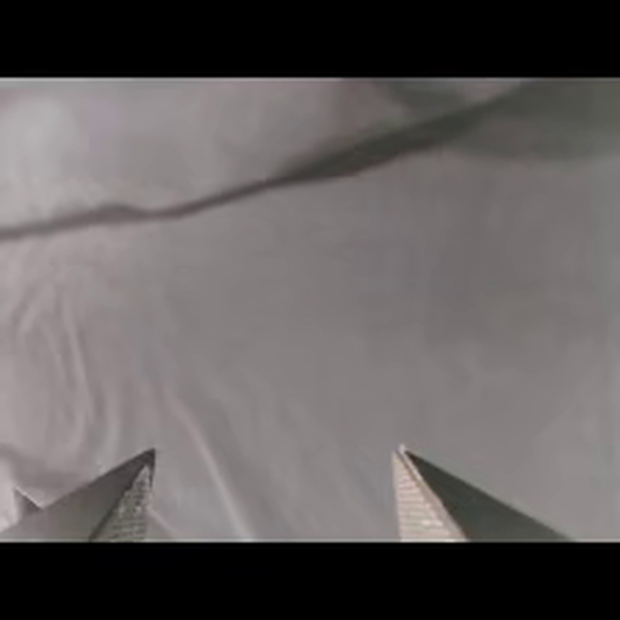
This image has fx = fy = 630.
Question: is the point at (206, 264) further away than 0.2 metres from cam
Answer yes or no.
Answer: Yes

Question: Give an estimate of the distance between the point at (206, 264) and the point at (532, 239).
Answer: ~15.4 centimetres

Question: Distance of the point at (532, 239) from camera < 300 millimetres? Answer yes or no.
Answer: Yes

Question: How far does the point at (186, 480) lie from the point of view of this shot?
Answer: Its depth is about 35.5 centimetres.

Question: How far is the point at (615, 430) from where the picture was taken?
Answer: It's about 19.0 centimetres away.

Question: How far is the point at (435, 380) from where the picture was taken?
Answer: 22.9 centimetres from the camera.

